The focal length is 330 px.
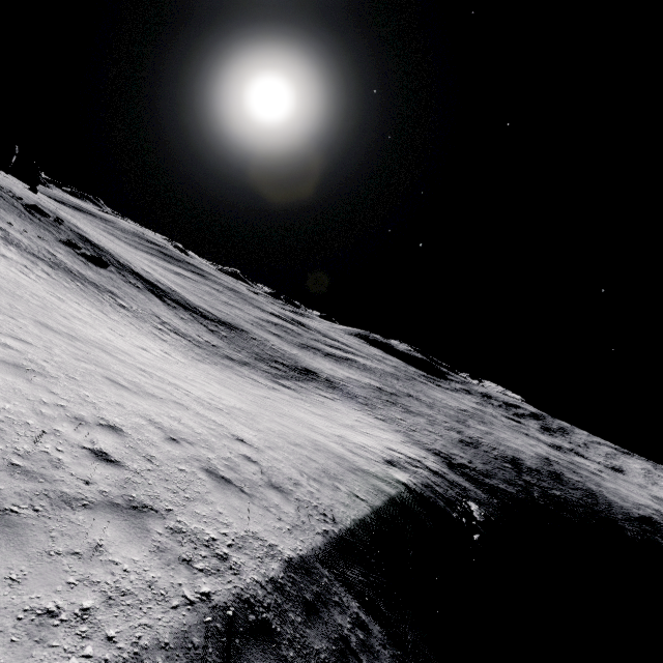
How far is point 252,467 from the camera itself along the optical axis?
27.5 ft

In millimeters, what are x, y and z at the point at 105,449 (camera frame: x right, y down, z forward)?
(-3633, 1887, 5320)

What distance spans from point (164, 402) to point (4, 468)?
5.64m

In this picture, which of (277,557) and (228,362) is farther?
(228,362)

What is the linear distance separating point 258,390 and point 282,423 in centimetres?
1026

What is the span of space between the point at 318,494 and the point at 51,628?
7.43m

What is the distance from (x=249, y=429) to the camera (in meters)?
11.6

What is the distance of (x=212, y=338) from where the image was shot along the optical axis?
38.1 meters

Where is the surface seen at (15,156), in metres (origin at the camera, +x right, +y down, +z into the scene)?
(-72.02, -39.72, 75.44)

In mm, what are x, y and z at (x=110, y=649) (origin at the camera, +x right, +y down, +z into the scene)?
(-1857, 2666, 2783)

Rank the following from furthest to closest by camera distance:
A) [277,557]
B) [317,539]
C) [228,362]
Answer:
[228,362]
[317,539]
[277,557]

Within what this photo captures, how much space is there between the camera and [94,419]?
19.5 ft

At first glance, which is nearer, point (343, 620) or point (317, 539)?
point (343, 620)

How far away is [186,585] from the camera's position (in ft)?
12.7

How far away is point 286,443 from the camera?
491 inches

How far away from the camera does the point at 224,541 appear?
5.04 metres

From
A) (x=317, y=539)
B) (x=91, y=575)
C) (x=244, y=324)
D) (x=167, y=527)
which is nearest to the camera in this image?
(x=91, y=575)

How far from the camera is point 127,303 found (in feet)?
99.1

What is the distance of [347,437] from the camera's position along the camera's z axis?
22.3 meters

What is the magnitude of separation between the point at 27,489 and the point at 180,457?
9.87ft

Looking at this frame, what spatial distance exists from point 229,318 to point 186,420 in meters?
47.8

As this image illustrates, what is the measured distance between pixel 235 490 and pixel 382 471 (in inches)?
503

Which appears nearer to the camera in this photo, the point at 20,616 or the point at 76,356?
the point at 20,616
